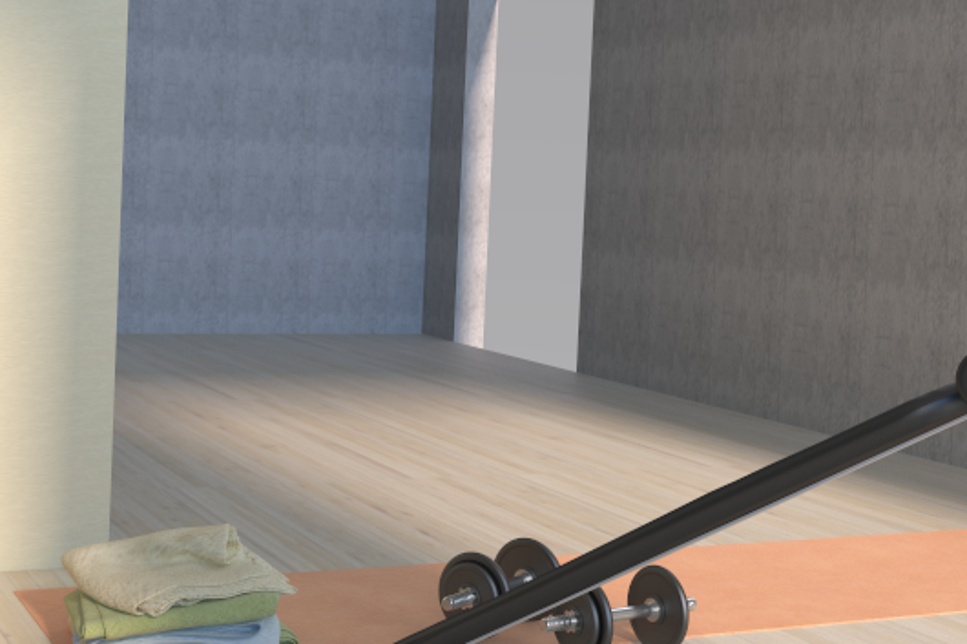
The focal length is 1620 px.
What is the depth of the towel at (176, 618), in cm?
310.1
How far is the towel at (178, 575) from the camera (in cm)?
312.4
